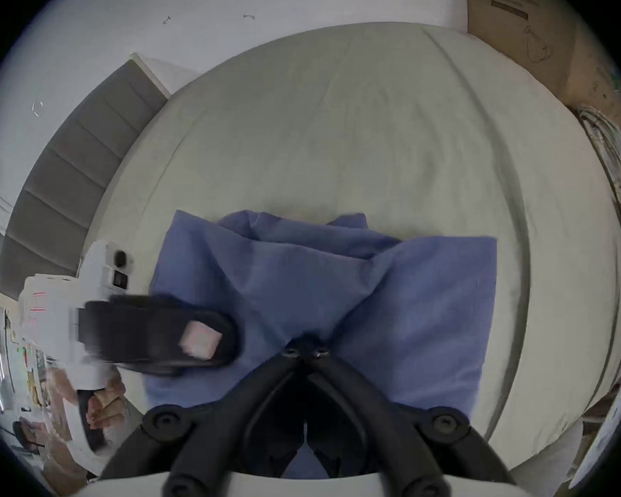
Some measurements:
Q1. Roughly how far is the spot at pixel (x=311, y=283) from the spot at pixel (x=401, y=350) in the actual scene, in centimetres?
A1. ~7 cm.

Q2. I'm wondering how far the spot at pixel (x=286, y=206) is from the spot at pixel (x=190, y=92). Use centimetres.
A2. ~79 cm.

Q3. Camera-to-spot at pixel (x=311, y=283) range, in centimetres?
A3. ~13 cm.

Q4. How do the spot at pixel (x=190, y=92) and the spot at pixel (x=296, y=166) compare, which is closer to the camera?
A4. The spot at pixel (x=296, y=166).

